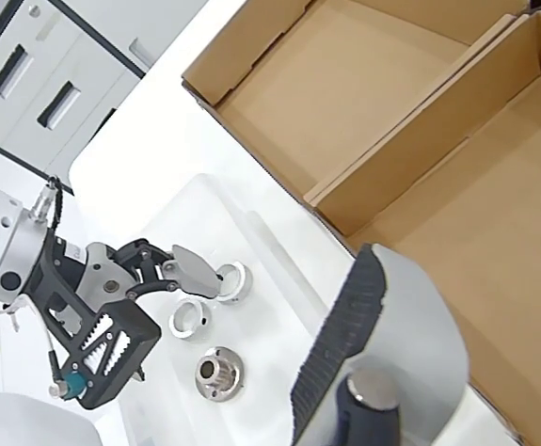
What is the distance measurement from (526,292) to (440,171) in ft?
0.417

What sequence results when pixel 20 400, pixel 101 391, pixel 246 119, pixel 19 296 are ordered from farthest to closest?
1. pixel 246 119
2. pixel 20 400
3. pixel 19 296
4. pixel 101 391

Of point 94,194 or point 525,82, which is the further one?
point 94,194

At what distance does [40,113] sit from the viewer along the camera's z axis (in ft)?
3.408

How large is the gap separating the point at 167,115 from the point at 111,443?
28.61 inches

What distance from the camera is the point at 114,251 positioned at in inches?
13.59

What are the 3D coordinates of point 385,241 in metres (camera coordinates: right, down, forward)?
(0.095, 0.018, 0.444)

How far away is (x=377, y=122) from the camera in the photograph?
0.508m

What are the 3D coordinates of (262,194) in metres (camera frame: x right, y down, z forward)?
(-0.017, -0.032, 0.549)

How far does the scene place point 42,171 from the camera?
1.148 meters

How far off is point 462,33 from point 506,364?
0.308 metres

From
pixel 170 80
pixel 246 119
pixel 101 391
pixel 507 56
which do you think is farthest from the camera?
pixel 170 80

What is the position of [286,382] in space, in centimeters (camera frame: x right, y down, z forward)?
(1.1, 14.9, 42.7)

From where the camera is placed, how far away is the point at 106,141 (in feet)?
2.742

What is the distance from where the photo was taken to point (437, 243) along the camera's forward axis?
421 millimetres

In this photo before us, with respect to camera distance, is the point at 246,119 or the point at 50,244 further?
the point at 246,119

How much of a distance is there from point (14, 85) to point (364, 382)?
111.8cm

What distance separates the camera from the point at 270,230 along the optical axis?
1.708 feet

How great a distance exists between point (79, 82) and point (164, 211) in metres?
0.753

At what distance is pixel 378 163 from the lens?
422mm

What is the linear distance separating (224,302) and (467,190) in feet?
0.810

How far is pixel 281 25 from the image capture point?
643 mm

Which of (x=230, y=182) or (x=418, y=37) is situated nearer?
(x=418, y=37)
